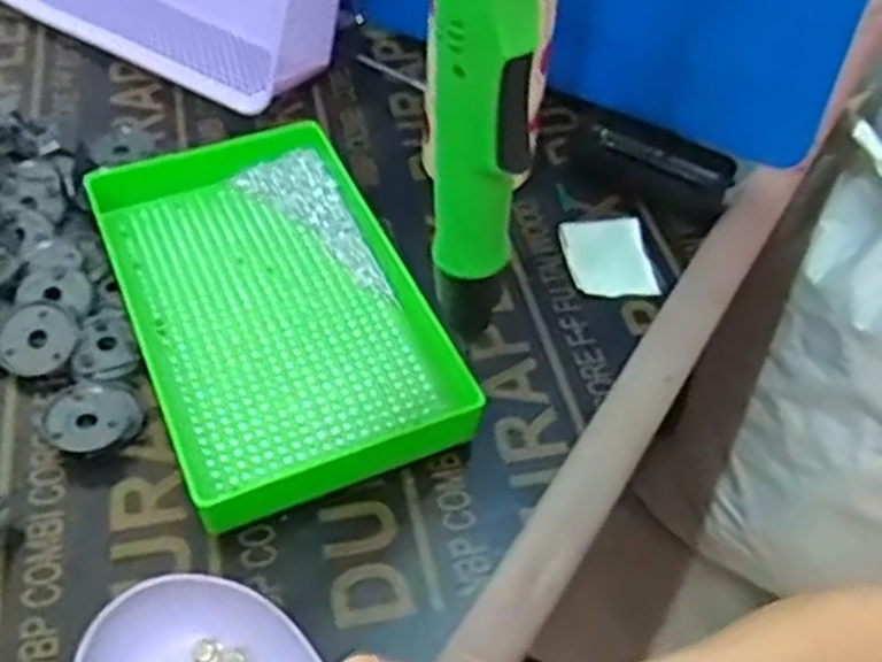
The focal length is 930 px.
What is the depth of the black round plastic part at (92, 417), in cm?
49.0
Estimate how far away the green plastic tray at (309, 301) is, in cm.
53.6
